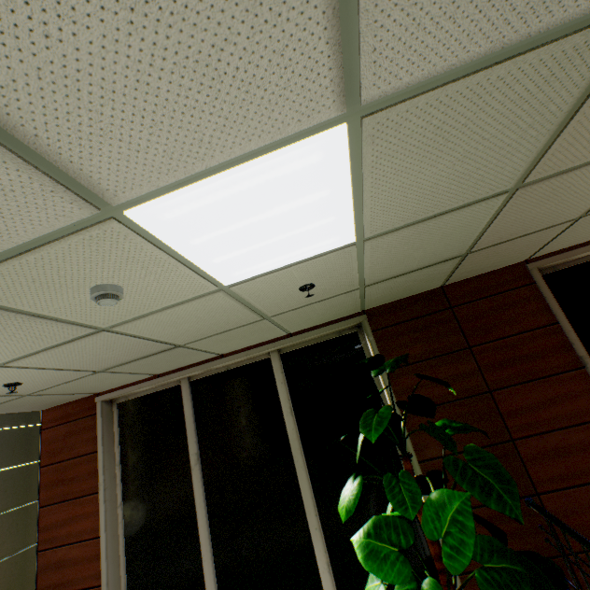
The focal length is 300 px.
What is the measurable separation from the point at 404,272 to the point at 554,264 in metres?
2.26

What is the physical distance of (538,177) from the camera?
1821 millimetres

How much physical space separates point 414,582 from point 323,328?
96.6 inches

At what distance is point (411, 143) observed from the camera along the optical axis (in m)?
1.27

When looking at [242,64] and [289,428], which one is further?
[289,428]

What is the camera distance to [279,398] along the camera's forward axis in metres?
3.96

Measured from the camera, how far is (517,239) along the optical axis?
2.79 meters

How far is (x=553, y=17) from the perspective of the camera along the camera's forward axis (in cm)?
92

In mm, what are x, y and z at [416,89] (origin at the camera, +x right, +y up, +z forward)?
(427, 722, 1048)

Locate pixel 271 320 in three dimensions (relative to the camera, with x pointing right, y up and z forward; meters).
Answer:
(-0.26, -0.28, 3.24)

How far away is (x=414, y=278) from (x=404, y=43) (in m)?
2.47

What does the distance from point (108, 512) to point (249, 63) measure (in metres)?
5.18

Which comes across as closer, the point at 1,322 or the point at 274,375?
the point at 1,322

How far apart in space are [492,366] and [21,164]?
4.11 meters

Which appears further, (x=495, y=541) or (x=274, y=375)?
(x=274, y=375)

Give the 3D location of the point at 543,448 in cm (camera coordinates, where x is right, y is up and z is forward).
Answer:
(254, -157, 306)

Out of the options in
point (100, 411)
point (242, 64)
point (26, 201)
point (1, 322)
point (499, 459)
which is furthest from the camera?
point (100, 411)

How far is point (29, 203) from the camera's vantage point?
3.47 ft

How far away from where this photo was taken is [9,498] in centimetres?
382

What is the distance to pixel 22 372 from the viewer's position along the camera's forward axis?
270 centimetres

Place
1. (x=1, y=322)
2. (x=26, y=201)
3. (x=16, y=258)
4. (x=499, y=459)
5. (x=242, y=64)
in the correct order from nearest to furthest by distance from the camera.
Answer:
(x=242, y=64)
(x=26, y=201)
(x=16, y=258)
(x=1, y=322)
(x=499, y=459)

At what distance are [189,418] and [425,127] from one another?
4222 millimetres

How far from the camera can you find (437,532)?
73.6 inches
